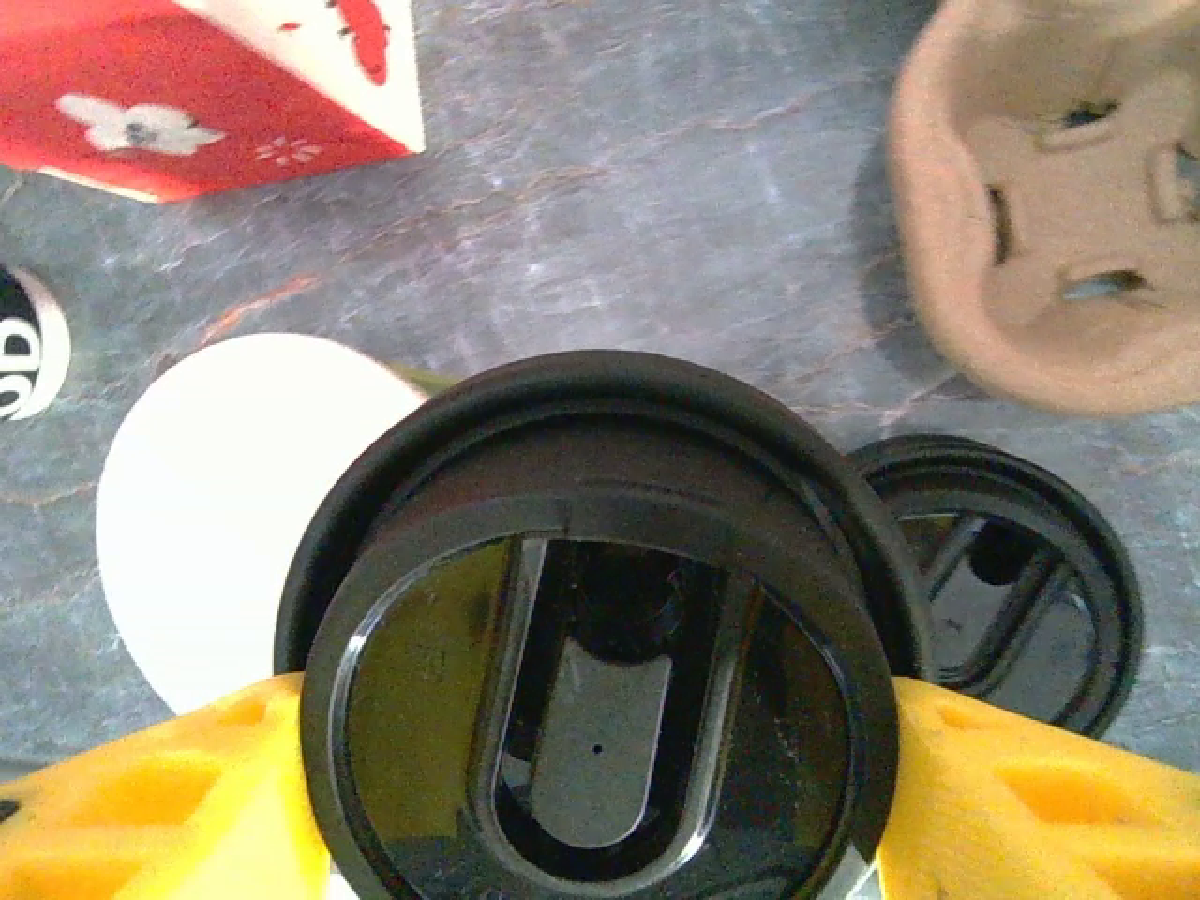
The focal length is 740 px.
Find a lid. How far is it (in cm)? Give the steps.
Location: (597, 675)
Opposite edges: (318, 627), (911, 623)
Size in the image = sqrt((911 - 318)^2 + (627 - 623)^2) = 593 px
Physical size: about 7.3 cm
Depth = focal length * physical size / size in the image = 740 * 7.3 / 593 = 9.1 cm
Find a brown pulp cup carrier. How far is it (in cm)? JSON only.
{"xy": [1043, 150], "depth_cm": 19.6}
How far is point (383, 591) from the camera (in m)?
0.08
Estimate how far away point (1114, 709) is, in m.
0.17
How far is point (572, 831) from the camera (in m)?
0.09
